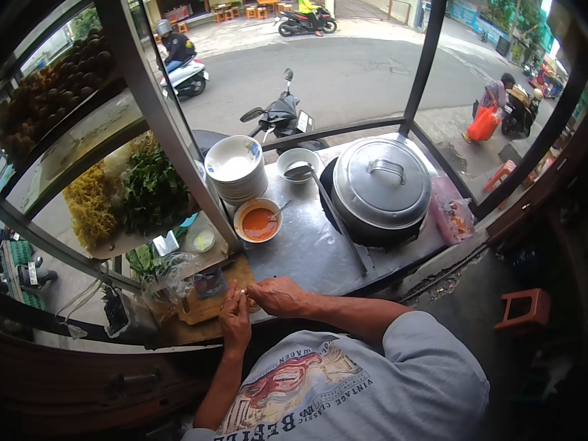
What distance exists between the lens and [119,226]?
1.380 ft

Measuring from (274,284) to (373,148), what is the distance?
1.790ft

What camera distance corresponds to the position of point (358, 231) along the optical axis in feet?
2.331

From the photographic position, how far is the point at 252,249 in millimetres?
734

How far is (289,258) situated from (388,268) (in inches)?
12.55

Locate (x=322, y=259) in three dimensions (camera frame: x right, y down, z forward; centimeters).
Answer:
(8.8, 12.0, 68.7)

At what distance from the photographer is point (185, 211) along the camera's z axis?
16.77 inches

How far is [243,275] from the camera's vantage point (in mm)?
649

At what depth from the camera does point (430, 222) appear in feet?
2.345

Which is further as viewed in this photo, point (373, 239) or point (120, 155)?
point (373, 239)

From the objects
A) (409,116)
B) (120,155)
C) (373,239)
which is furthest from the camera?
(409,116)

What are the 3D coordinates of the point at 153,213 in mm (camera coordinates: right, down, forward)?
(-290, -13, 405)

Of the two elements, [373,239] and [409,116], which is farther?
[409,116]

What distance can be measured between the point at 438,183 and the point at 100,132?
0.986 metres

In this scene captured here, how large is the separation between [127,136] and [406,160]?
76.4cm

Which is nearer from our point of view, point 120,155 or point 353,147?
point 120,155

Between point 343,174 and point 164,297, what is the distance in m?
0.697

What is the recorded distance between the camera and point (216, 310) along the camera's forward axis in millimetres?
602

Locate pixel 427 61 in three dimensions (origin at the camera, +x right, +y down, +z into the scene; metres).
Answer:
(0.500, -0.584, 0.576)

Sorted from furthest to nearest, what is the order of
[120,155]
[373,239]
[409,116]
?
[409,116] → [373,239] → [120,155]

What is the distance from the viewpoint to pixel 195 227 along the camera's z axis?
704mm

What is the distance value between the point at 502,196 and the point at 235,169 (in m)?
0.858

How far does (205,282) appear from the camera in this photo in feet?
2.077
